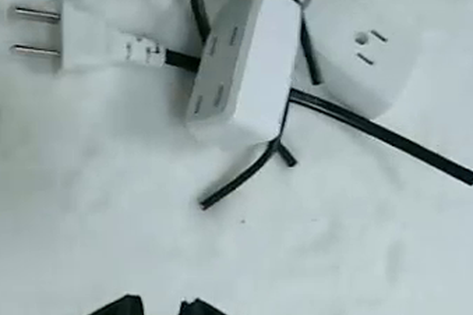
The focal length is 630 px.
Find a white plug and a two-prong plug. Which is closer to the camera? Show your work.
White plug: at (244, 75), depth ≈ 19.5 cm
Two-prong plug: at (92, 43), depth ≈ 22.1 cm
Depths: 19.5 < 22.1
Closer to the camera: white plug
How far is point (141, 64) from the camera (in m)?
0.227
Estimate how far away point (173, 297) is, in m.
0.217
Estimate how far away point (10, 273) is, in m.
0.202
